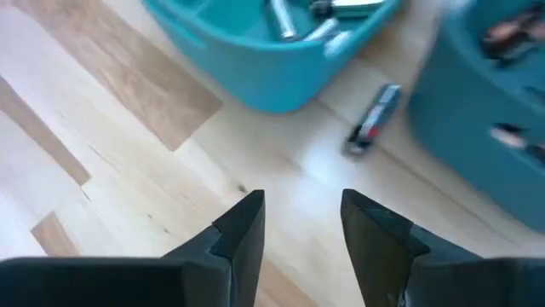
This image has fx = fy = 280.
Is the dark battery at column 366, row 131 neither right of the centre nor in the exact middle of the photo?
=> no
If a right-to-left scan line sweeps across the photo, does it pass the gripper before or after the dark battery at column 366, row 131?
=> after
